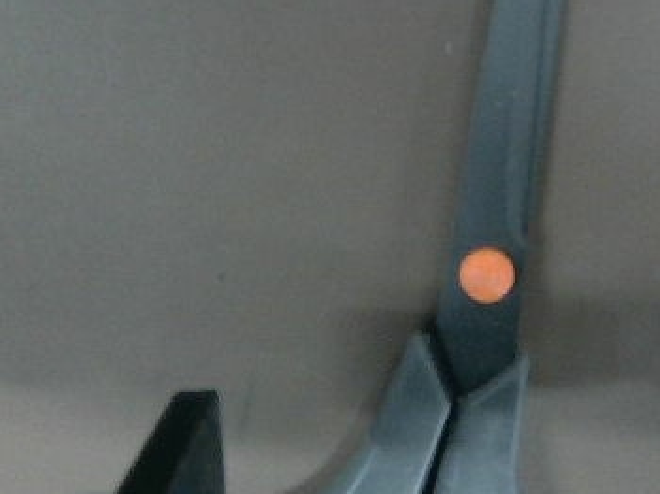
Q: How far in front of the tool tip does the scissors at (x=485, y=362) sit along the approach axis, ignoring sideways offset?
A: 0.6 cm
